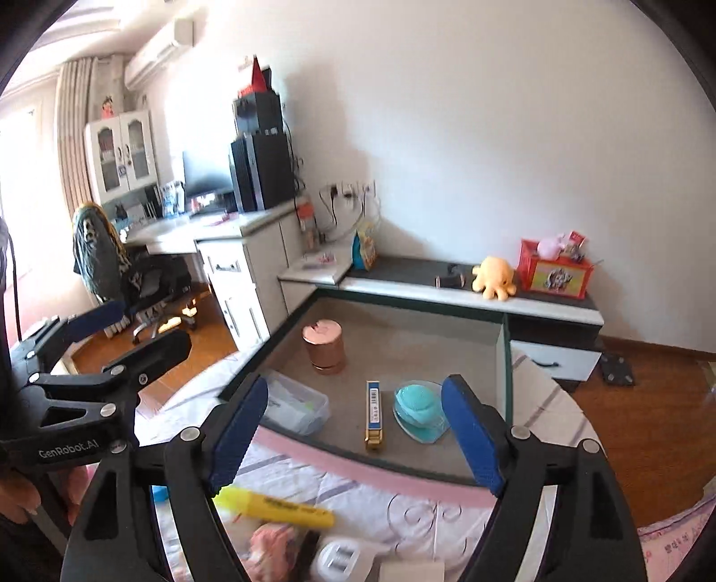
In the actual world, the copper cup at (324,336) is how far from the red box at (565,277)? 114.3 cm.
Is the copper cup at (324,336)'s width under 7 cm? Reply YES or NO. YES.
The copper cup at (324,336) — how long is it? 6.9 cm.
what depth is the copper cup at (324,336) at 32.7 cm.
